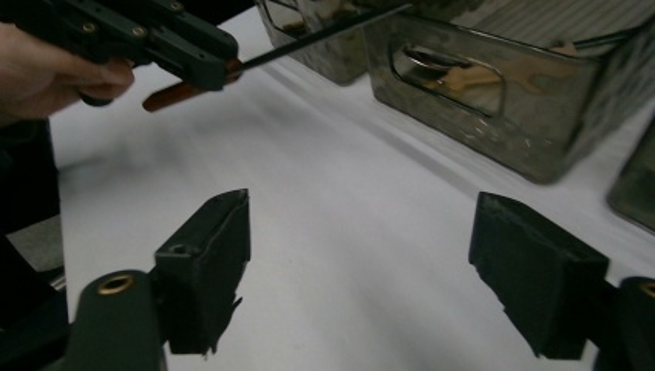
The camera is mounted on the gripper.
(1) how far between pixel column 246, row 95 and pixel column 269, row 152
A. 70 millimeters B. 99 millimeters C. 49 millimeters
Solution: B
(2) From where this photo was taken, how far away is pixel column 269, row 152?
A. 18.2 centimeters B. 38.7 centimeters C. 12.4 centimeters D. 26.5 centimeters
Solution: D
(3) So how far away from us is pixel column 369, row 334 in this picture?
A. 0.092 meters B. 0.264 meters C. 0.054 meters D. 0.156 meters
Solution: D
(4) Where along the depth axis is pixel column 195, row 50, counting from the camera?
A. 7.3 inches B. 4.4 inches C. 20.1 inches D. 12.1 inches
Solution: A
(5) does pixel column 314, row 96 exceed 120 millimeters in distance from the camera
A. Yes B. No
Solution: A
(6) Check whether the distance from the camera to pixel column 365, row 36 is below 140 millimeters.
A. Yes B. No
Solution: B
